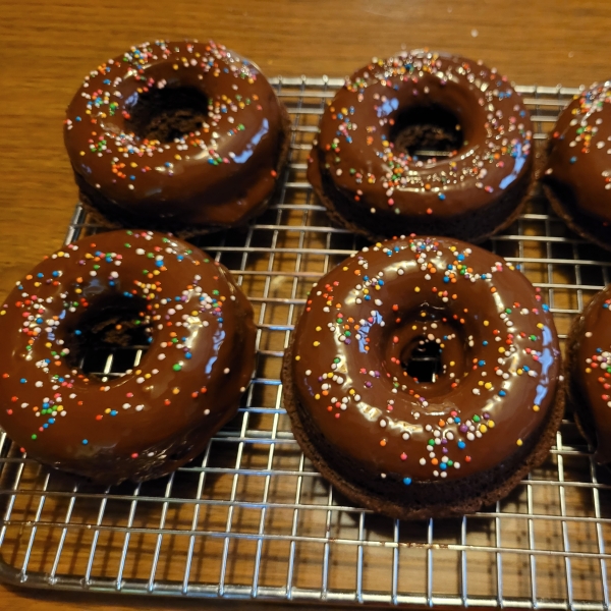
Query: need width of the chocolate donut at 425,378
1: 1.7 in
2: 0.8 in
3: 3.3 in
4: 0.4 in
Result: 3
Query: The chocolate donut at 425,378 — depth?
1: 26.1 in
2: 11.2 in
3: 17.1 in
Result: 2
